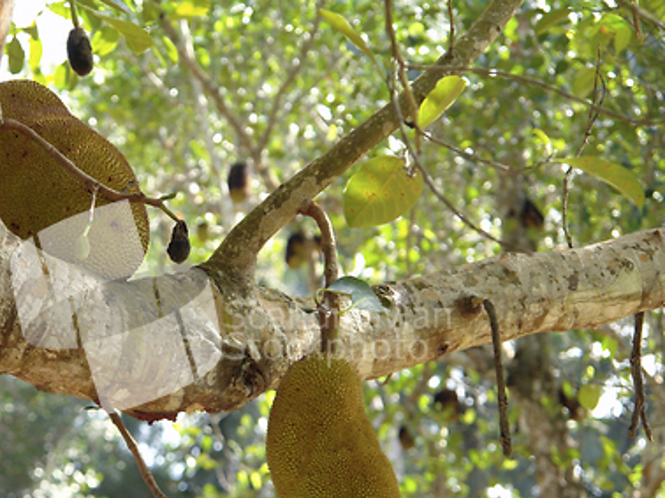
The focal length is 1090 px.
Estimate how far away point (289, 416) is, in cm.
171.6
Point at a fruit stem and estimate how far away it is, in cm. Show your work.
Location: (81, 173)
Edge pixels: (2, 122), (176, 220)
Size in the image = sqrt((176 - 2)^2 + (220 - 122)^2) = 200 px
True size ≈ 27.2 cm
Distance from the camera = focal length * true size / size in the image = 1090 * 27.2 / 200 = 148.2 cm
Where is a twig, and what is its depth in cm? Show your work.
Location: (583, 145)
Edge pixels: (567, 245), (599, 46)
Size in the image = sqrt((599 - 567)^2 + (245 - 46)^2) = 202 px
True size ≈ 35.2 cm
Distance from the camera = focal length * true size / size in the image = 1090 * 35.2 / 202 = 189.9 cm
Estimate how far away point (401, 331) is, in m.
1.750
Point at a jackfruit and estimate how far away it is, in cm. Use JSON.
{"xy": [335, 474], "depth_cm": 169.9}
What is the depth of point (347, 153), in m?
1.734
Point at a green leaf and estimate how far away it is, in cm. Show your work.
Location: (609, 176)
Edge pixels: (556, 159), (643, 192)
Size in the image = sqrt((643 - 556)^2 + (192 - 159)^2) = 93 px
True size ≈ 14.3 cm
Distance from the camera = focal length * true size / size in the image = 1090 * 14.3 / 93 = 167.6 cm
